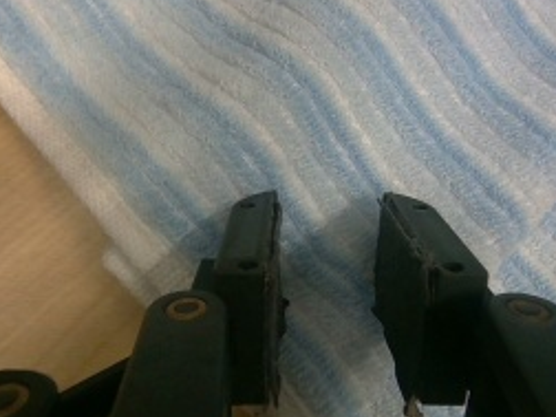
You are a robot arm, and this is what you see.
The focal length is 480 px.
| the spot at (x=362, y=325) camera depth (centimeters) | 11.6 |
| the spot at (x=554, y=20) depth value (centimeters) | 14.1 |
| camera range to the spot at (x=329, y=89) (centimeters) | 12.5 |
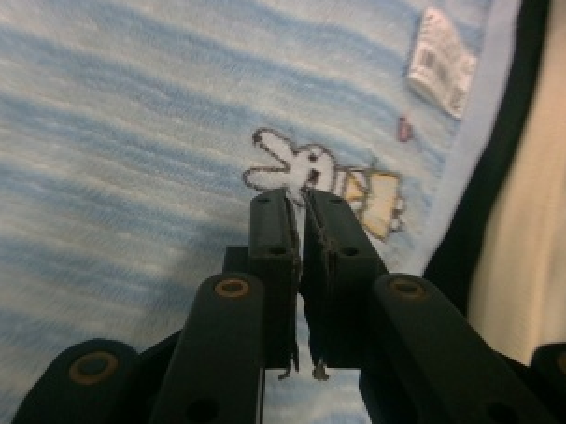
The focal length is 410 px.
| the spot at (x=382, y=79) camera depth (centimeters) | 14.3 |
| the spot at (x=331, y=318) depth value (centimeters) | 8.1 |
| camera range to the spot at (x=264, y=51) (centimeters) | 13.2 |
